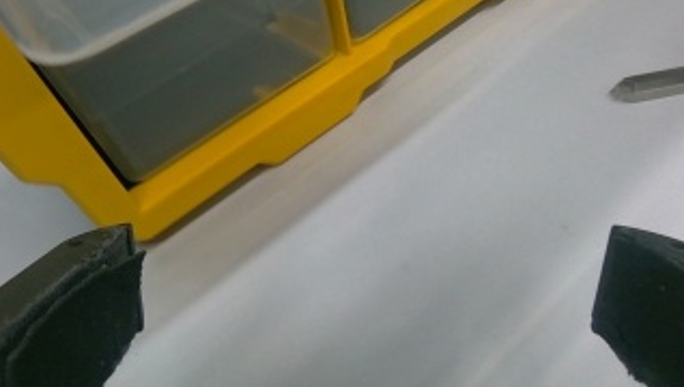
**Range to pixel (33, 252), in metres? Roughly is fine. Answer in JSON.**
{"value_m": 0.21}

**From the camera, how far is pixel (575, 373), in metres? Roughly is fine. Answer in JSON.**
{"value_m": 0.14}

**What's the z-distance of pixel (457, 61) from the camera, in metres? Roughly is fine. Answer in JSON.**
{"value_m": 0.25}

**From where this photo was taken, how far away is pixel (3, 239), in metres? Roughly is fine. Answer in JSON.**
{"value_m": 0.22}

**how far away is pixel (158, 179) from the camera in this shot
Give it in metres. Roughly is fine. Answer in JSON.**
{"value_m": 0.19}

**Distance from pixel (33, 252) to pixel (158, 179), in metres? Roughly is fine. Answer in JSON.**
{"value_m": 0.08}

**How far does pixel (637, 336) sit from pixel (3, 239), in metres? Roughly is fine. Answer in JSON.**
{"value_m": 0.26}

